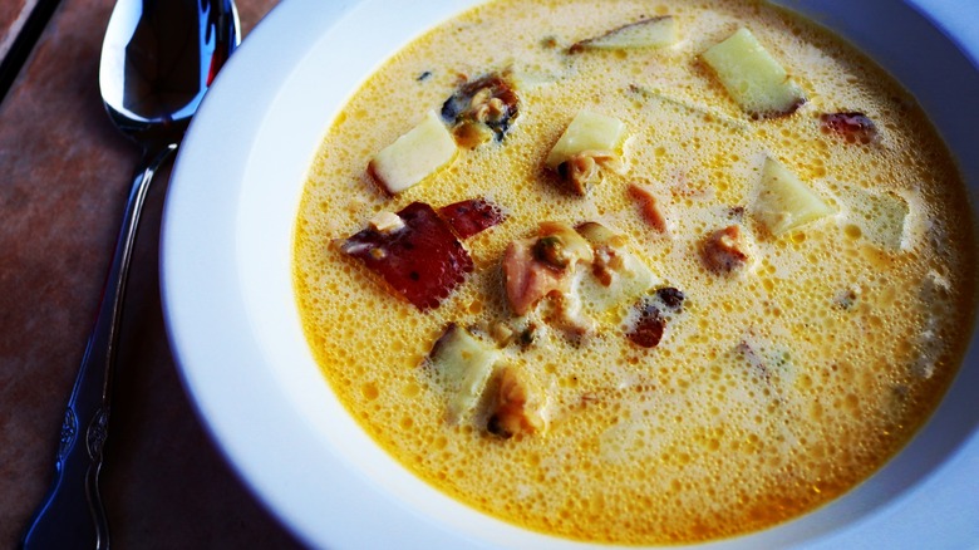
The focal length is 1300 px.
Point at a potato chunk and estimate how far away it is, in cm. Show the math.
Location: (633, 35)
Endpoints: (567, 49), (675, 28)
Apparent size = sqrt((675 - 567)**2 + (49 - 28)**2) = 110 px
Actual size ~ 3.1 cm
Depth = focal length * actual size / apparent size = 1300 * 3.1 / 110 = 36.6 cm
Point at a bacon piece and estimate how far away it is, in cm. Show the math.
Location: (414, 256)
Endpoints: (343, 240), (467, 273)
Apparent size = sqrt((467 - 343)**2 + (273 - 240)**2) = 128 px
Actual size ~ 3.2 cm
Depth = focal length * actual size / apparent size = 1300 * 3.2 / 128 = 32.5 cm
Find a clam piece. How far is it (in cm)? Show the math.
Location: (542, 265)
Endpoints: (507, 299), (576, 232)
Apparent size = sqrt((576 - 507)**2 + (299 - 232)**2) = 96 px
Actual size ~ 2.3 cm
Depth = focal length * actual size / apparent size = 1300 * 2.3 / 96 = 31.1 cm
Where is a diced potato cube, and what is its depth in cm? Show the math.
Location: (753, 75)
Endpoints: (716, 44), (792, 112)
Apparent size = sqrt((792 - 716)**2 + (112 - 44)**2) = 102 px
Actual size ~ 2.8 cm
Depth = focal length * actual size / apparent size = 1300 * 2.8 / 102 = 35.7 cm
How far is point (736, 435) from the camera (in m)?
0.304
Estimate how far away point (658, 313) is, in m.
0.316
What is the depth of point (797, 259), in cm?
32.4
